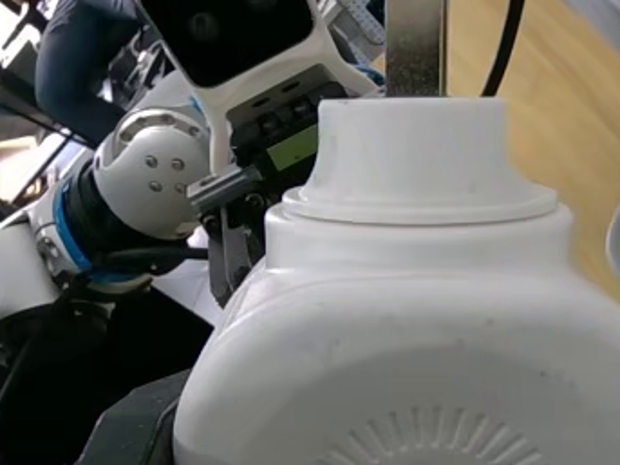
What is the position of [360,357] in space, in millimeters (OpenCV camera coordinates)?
(5, 13, 70)

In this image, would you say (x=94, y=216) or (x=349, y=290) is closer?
(x=349, y=290)

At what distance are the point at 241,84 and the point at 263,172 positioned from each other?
3.0 centimetres

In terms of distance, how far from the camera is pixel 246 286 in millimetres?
83

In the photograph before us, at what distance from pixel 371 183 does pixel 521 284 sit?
0.064ft

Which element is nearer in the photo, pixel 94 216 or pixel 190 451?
pixel 190 451

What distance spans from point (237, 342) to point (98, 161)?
0.939 ft

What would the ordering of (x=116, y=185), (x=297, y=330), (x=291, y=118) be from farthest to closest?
(x=116, y=185) → (x=291, y=118) → (x=297, y=330)

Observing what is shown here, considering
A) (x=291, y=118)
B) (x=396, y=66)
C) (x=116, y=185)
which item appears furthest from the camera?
(x=116, y=185)

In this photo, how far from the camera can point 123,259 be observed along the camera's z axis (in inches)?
14.24

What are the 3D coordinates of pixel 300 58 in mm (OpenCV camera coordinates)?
(-2, -51, 217)

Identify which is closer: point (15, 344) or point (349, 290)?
point (349, 290)

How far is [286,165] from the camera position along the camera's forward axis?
0.763 feet

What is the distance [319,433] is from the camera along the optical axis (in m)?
0.072

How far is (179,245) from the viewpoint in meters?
0.363

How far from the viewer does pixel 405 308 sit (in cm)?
7.0

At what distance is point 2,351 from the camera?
0.375m

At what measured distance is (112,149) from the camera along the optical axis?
333 millimetres

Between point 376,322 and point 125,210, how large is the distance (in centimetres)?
28.5

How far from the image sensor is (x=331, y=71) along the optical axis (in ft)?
0.727

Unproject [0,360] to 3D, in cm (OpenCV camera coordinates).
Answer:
(-16.5, 6.9, 38.0)

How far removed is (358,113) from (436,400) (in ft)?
0.105
